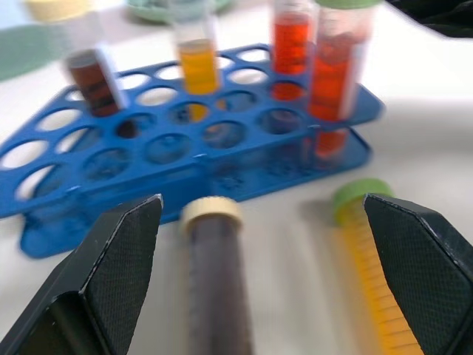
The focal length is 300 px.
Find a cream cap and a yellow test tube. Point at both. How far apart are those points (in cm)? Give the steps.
Cream cap: at (214, 205), depth ≈ 16.2 cm
Yellow test tube: at (191, 15), depth ≈ 18.1 cm
Offset across the image ≈ 11.6 cm
Depth offset = 18.1 − 16.2 = 1.9 cm
Distance = √(offset across the image² + depth offset²) = √(11.6² + 1.9²) = 11.8 cm
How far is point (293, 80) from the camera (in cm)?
22.5
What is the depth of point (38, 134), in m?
0.203
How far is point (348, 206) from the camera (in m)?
0.167
